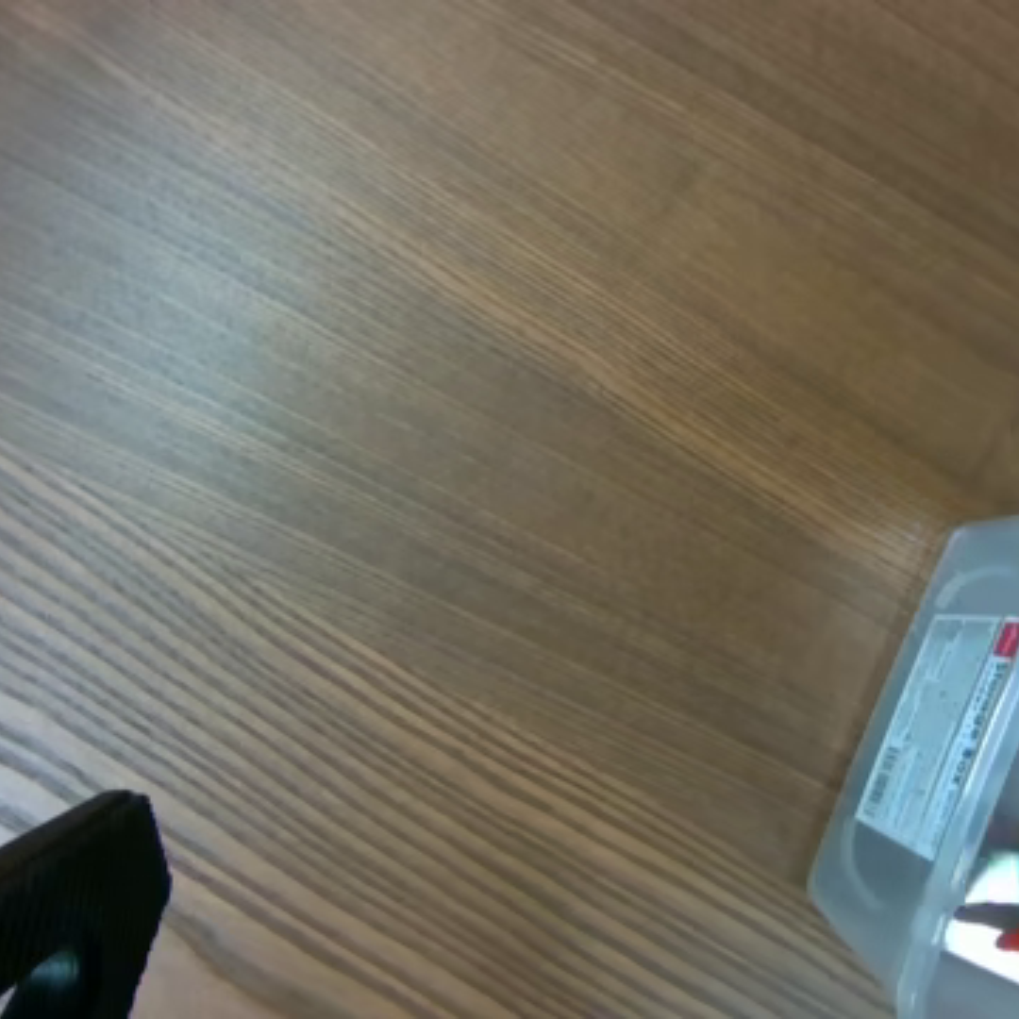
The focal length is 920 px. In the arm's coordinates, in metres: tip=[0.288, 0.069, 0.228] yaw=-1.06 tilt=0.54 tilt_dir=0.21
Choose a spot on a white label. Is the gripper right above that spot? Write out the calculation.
White label: at (963, 655)
Going straight down, the gripper lands at: (480, 644)
Error right in the image ≈ 0.157 m
Error up in the image ≈ -0.001 m
Image right, in the arm's axes = (cos(yaw), sin(yaw)) = (cos(-1.06), sin(-1.06)) = (0.489, -0.872)
Image up, in the arm's axes = (-sin(yaw), cos(yaw)) = (0.872, 0.489)
Move = error right × image right + error up × image up = 0.157 × (0.489, -0.872) + (-0.001) × (0.872, 0.489) = (0.076, -0.137) m
Target = tip + move = (0.288, 0.069) + (0.076, -0.137) = (0.364, -0.068) m
Distance to move = √(0.076² + (-0.137)²) = 0.157 m
Lined up (within 0.02 m)? 0.157 ≥ 0.02, so no
